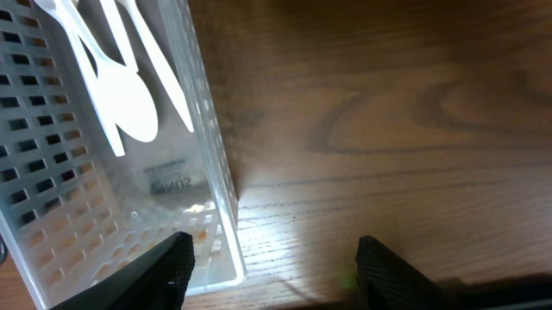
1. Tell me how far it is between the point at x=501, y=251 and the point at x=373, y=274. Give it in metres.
Approximately 0.267 metres
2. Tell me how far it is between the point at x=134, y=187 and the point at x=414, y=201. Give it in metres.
Approximately 0.246 metres
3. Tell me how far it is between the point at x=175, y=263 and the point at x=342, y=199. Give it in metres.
Approximately 0.190 metres
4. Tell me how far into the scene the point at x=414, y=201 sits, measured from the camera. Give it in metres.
Approximately 0.250 metres
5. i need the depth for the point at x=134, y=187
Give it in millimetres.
Approximately 238 millimetres
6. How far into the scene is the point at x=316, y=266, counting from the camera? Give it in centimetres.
Approximately 26.2 centimetres
